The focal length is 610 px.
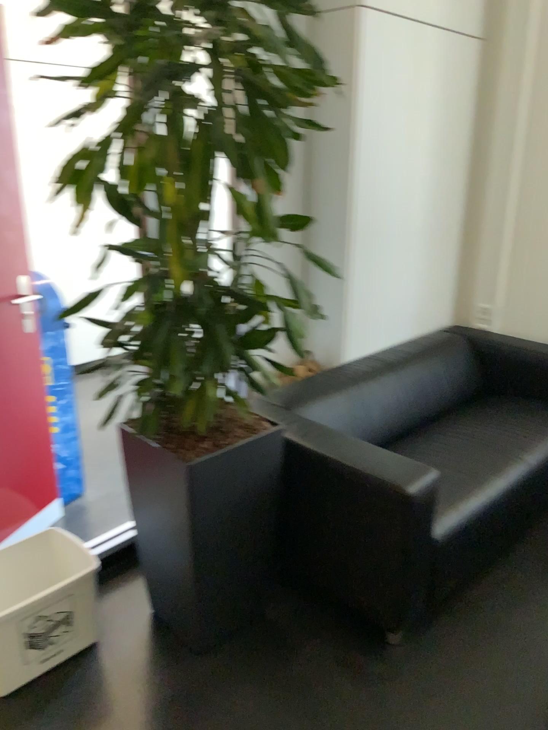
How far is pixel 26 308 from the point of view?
2.38 m

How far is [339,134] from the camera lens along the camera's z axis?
8.52 ft

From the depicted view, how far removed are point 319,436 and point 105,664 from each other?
102cm

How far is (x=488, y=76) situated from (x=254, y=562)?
8.89 feet

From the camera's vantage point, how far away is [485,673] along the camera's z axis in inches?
77.6

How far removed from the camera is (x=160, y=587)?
7.14 feet

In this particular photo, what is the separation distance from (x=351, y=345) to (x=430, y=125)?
3.70 ft

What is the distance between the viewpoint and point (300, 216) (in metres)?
1.73

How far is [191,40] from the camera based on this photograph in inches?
60.7

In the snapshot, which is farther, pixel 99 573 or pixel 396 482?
pixel 99 573

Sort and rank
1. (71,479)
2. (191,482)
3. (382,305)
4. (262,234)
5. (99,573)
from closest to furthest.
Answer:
(262,234) → (191,482) → (99,573) → (71,479) → (382,305)

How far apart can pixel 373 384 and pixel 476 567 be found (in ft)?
2.72

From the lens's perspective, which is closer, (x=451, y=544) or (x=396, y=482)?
(x=396, y=482)

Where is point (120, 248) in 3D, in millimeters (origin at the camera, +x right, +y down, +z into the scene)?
(-418, -298, 1666)

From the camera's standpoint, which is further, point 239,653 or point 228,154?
point 239,653

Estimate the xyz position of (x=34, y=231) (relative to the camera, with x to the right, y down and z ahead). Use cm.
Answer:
(-156, -82, 398)

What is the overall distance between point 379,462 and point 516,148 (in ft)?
6.71

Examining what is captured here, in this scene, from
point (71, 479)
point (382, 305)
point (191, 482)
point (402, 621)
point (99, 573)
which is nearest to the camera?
point (191, 482)

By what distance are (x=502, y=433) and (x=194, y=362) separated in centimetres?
166

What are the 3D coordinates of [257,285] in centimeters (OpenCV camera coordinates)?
(-4, -19, 163)

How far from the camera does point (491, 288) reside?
134 inches

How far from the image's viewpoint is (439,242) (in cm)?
323

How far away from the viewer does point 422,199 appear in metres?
3.02
